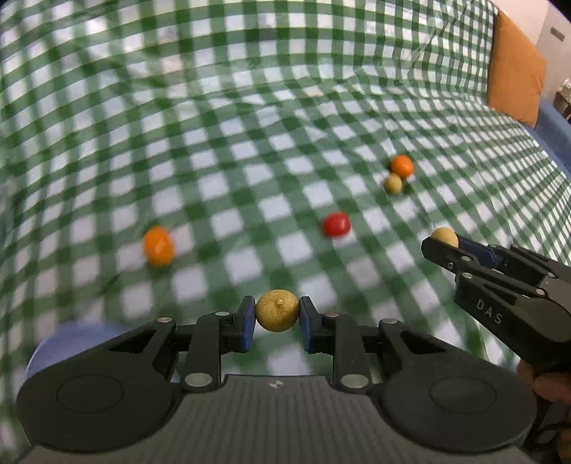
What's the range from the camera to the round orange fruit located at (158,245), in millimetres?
About 258mm
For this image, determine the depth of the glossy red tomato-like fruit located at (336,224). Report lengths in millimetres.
About 292mm
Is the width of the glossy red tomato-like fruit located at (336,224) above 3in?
No
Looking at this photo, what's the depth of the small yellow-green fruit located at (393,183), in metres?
About 0.350m
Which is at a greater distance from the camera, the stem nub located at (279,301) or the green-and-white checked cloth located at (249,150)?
The green-and-white checked cloth
